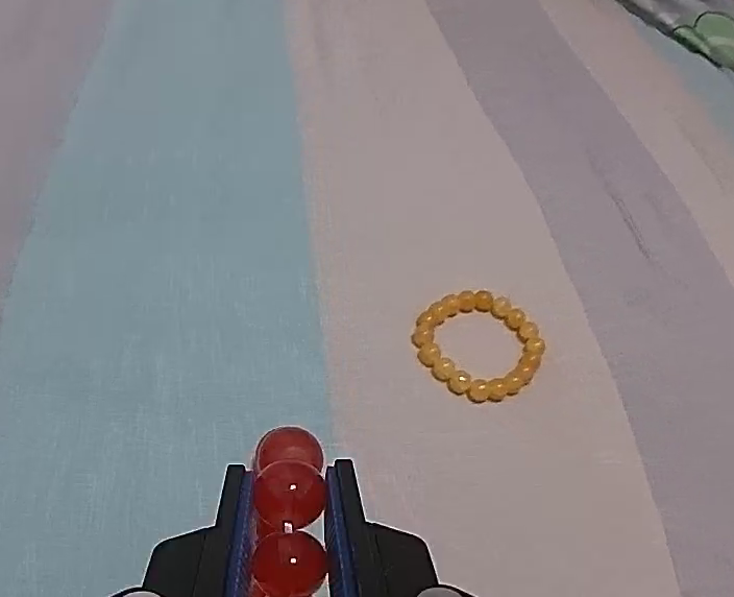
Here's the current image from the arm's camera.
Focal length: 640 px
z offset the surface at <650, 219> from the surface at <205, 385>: 0.160 m
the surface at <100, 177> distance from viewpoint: 0.338 m
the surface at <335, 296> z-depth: 0.314 m
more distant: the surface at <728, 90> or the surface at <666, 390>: the surface at <728, 90>
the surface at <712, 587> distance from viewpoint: 0.251 m
